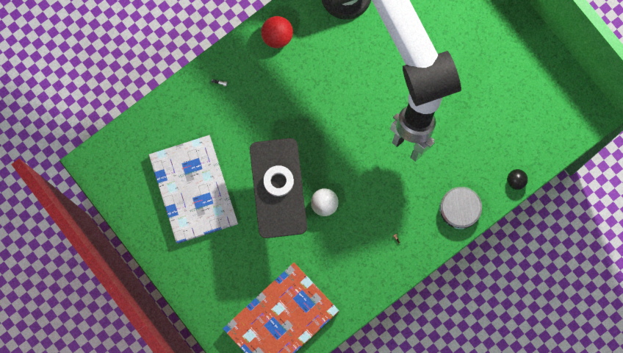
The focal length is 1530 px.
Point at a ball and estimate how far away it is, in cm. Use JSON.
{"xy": [324, 202], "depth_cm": 311.4}
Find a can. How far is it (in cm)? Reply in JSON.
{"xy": [461, 207], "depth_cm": 313.4}
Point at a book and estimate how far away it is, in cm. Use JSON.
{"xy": [193, 189], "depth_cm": 315.5}
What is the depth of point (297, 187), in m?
3.050
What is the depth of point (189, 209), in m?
3.148
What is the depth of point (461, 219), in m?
3.130
